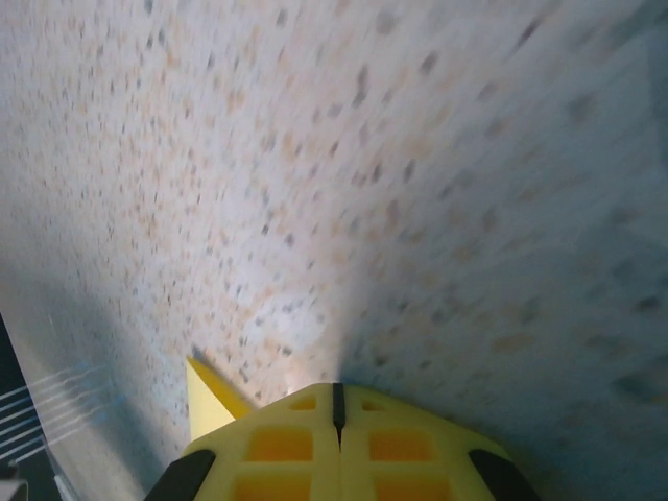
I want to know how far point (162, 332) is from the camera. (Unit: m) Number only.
0.162
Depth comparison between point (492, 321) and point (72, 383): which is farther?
point (72, 383)
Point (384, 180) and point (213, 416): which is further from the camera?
point (213, 416)
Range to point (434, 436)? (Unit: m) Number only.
0.067
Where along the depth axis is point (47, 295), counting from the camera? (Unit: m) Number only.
0.304
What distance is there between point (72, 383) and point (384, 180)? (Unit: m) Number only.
0.369
